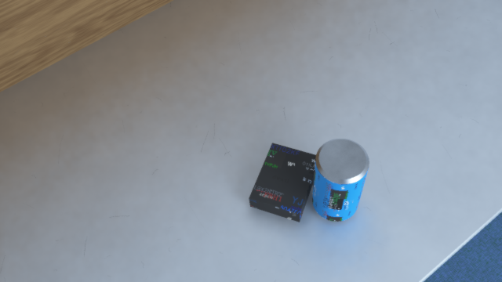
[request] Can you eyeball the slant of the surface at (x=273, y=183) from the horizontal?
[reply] roughly 0°
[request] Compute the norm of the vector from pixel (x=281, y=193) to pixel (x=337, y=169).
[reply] roughly 11.7 centimetres
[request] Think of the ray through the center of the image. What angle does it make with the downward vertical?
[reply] roughly 34°
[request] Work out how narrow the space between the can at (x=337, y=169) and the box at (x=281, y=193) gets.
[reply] roughly 0.5 centimetres
